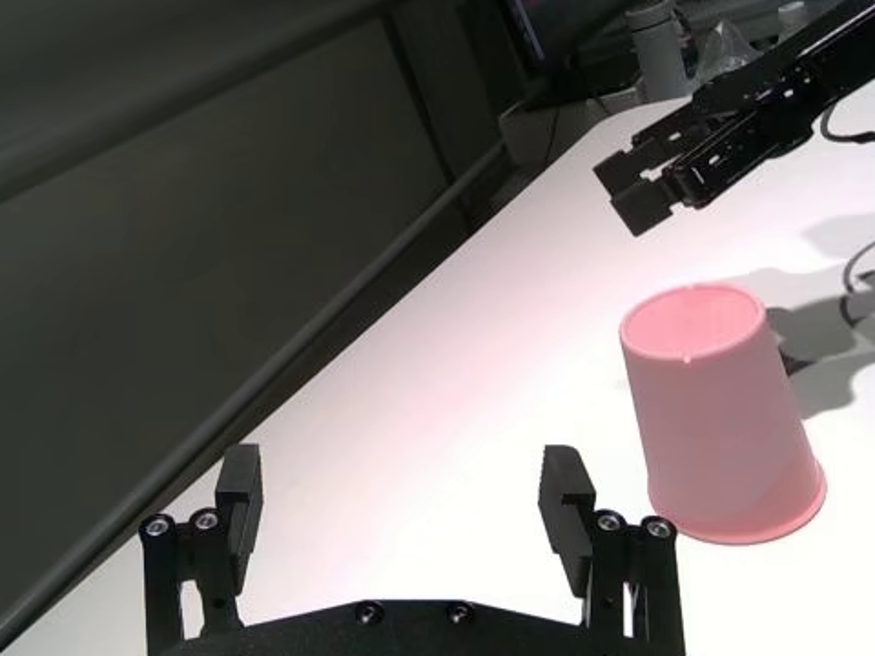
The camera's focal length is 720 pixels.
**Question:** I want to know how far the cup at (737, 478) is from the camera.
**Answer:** About 25.3 cm from the camera.

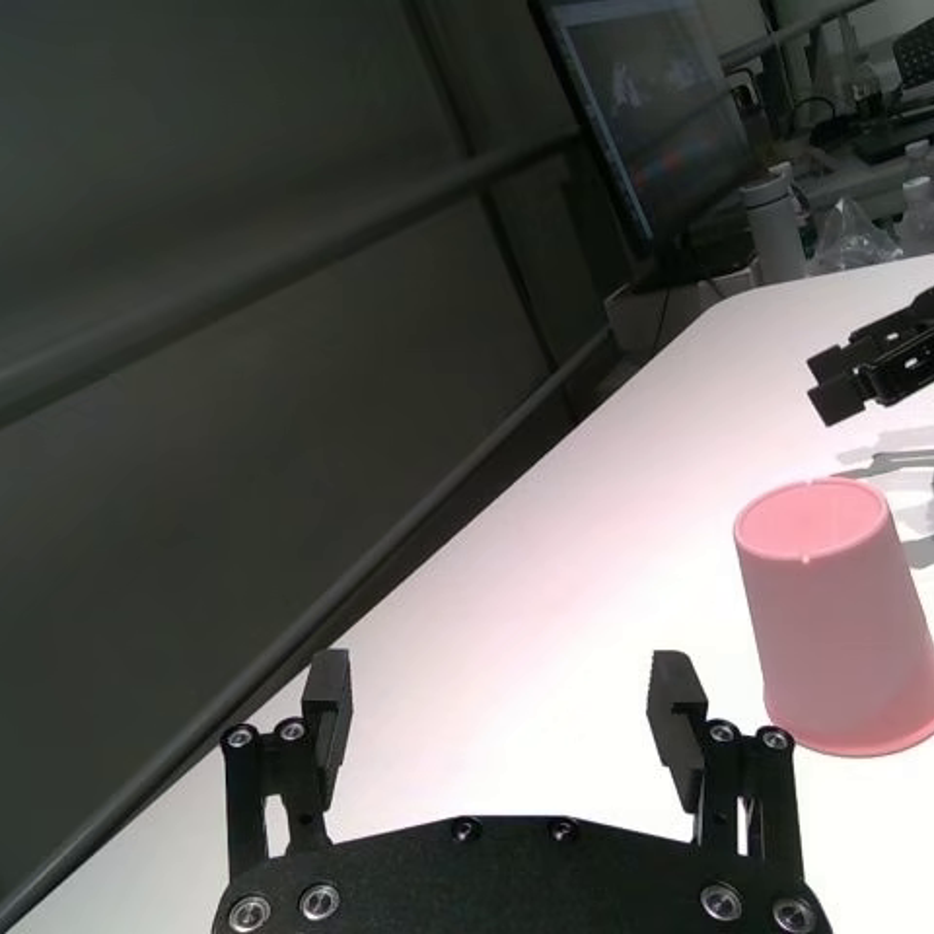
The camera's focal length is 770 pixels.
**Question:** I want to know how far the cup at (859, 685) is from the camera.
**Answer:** About 25.3 cm from the camera.

